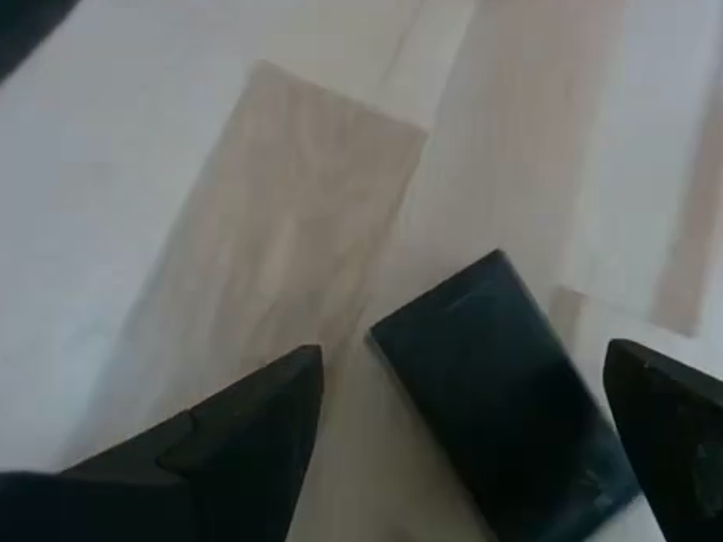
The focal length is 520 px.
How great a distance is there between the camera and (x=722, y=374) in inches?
5.08

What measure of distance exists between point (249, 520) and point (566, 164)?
0.115 meters

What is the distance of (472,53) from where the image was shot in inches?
5.56

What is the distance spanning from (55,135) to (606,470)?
14.1cm

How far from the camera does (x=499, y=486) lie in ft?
0.346

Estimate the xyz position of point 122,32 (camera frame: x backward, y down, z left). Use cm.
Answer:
(-12.9, -5.6, 5.6)

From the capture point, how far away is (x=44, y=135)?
12.1cm

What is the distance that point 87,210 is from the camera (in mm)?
119

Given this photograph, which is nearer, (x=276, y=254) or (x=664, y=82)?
(x=276, y=254)

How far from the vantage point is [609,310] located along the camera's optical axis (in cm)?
12.9

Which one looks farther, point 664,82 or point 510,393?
point 664,82

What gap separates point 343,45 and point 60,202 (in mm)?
76

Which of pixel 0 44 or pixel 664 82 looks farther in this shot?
pixel 664 82

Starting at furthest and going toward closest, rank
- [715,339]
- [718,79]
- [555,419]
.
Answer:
[718,79] > [715,339] > [555,419]

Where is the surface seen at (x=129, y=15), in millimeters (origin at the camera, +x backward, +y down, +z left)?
(-130, -61, 55)

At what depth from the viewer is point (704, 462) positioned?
0.070m

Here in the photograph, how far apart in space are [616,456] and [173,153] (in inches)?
4.73

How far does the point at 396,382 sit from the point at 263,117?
0.231 ft

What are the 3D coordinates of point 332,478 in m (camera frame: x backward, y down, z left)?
(-0.112, 0.044, 0.006)

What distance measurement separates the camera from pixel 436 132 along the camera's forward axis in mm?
134

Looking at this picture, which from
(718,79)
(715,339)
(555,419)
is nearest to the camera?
(555,419)

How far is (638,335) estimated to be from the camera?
0.128 metres

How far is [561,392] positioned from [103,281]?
0.101 m
